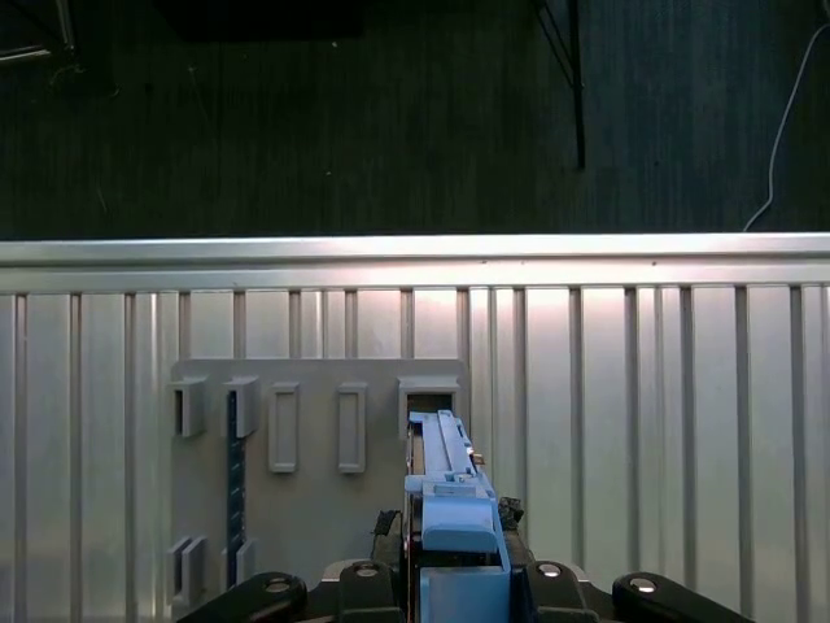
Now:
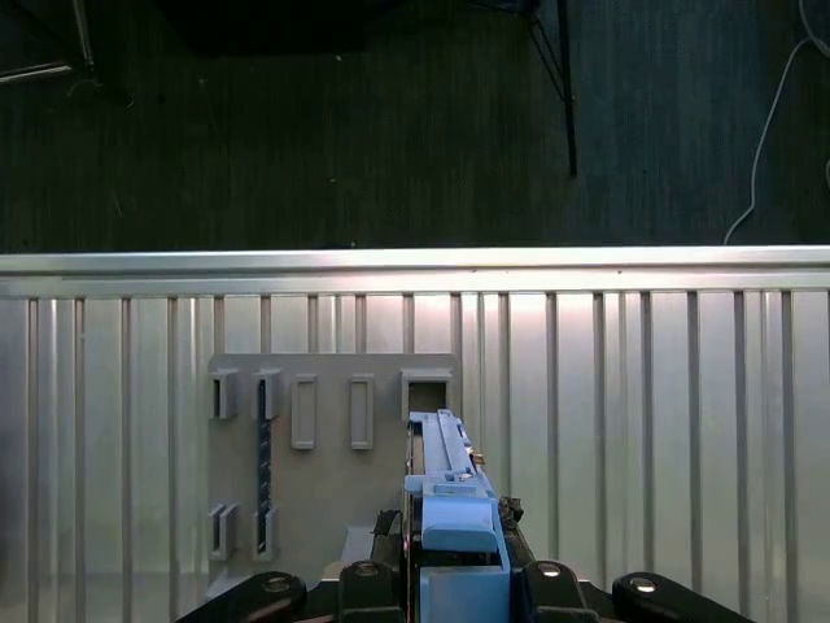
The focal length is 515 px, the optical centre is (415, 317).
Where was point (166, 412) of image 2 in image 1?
[123, 427]
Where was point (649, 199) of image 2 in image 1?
[661, 193]
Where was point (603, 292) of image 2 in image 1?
[636, 287]
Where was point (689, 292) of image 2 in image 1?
[737, 287]
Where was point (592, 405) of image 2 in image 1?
[623, 419]
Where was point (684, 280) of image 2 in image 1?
[731, 273]
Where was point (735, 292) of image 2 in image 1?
[792, 287]
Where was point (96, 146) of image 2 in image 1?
[79, 137]
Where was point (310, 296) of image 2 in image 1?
[292, 291]
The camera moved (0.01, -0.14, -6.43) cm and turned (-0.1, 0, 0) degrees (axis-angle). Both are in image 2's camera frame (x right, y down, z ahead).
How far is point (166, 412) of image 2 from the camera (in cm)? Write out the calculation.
Same point in image 1: (123, 427)
Lens distortion: small
Corrected for the turn = (123, 427) rotated by (0.1, 0, 0) degrees = (123, 426)
Disparity in x = 123 − 166 = -43 px
Pixels from centre = 123 − 415 = -292 px
Depth = (focal length × move right − pixels from centre × move ahead) / disparity = (515 × 0.01 − (-292) × (-6.43)) / (-43) = (5.15 − 1877.56) / (-43) = -1872.41 / (-43) = 43.5 cm
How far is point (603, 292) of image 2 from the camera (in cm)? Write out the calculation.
Same point in image 1: (636, 287)
Lens distortion: small
Corrected for the turn = (636, 287) rotated by (0.1, 0, 0) degrees = (636, 286)
Disparity in x = 636 − 603 = 33 px
Pixels from centre = 636 − 415 = 221 px
Depth = (focal length × move right − pixels from centre × move ahead) / disparity = (515 × 0.01 − 221 × (-6.43)) / 33 = (5.15 − (-1421.03)) / 33 = 1426.18 / 33 = 43.2 cm
